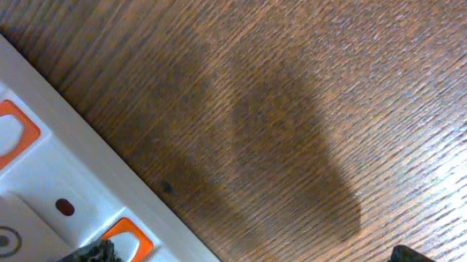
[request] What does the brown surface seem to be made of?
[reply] It seems to be made of wood, or something with a wood-grain finish.
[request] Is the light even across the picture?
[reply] No, there is a dark shadow near the middle and a bright shine towards the right.
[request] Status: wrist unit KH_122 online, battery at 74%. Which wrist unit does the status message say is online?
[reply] The status message says wrist unit KH_122 is online.
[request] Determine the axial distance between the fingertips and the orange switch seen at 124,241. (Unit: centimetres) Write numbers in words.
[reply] One centimetre.
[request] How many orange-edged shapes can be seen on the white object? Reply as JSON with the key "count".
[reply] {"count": 2}
